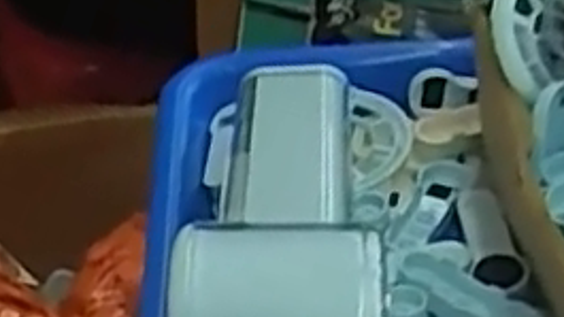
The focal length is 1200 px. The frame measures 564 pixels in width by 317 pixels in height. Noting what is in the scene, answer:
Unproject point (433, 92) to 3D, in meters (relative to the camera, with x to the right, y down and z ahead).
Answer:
(0.055, -0.024, 0.456)

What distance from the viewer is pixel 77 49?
105.4 centimetres

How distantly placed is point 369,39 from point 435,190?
2.64 inches

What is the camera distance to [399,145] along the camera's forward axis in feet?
1.44

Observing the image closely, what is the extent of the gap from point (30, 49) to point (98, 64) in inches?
3.69

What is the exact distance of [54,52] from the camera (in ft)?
3.54

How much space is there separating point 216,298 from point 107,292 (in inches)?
18.84

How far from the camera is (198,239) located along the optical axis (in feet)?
1.11

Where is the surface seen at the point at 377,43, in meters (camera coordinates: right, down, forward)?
(0.036, -0.043, 0.463)

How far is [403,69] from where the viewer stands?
45.8 centimetres

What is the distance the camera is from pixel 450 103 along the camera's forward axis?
17.95 inches

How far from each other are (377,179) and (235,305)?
4.62 inches

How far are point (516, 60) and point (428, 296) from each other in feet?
0.25

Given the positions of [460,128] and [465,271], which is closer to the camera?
[465,271]

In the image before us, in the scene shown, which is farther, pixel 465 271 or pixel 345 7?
pixel 345 7

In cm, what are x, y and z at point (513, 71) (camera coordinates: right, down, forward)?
(7.0, -2.6, 37.5)

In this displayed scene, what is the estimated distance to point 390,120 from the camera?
17.73 inches

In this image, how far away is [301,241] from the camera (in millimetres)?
337

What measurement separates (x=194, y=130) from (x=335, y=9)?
0.240 feet

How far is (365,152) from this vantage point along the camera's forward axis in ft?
1.46
